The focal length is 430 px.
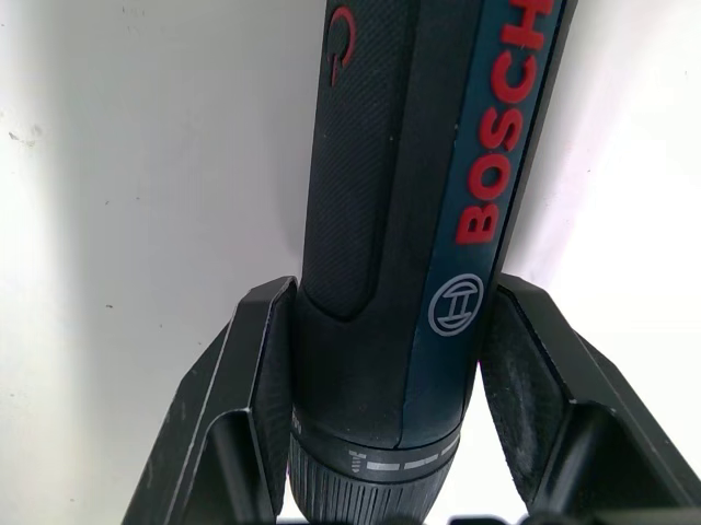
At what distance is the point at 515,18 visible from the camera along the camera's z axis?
0.058 meters

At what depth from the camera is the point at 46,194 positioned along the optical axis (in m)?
0.104

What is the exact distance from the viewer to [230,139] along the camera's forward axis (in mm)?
94

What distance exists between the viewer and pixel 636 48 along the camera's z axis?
9.0 cm

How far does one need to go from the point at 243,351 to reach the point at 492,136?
50mm

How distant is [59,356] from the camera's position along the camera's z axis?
0.125 metres

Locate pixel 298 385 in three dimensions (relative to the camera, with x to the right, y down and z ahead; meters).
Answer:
(-0.010, 0.025, 0.085)

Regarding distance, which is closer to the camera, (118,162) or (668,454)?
(668,454)

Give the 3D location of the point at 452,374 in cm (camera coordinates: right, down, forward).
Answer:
(1.9, 2.1, 7.8)

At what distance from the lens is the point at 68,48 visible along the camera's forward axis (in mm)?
88

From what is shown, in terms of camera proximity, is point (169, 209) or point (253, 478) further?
point (169, 209)

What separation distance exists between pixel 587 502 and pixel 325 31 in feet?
0.272

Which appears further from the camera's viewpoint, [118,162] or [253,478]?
[118,162]

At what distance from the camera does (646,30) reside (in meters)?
0.088

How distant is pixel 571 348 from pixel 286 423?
5.2cm

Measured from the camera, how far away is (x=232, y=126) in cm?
9.3

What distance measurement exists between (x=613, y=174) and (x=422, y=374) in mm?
71

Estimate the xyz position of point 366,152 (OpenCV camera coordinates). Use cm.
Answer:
(0.3, -1.6, 6.6)

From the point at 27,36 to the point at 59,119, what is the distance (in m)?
0.017

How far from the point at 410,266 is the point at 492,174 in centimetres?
1.9

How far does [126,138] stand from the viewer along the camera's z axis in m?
0.096
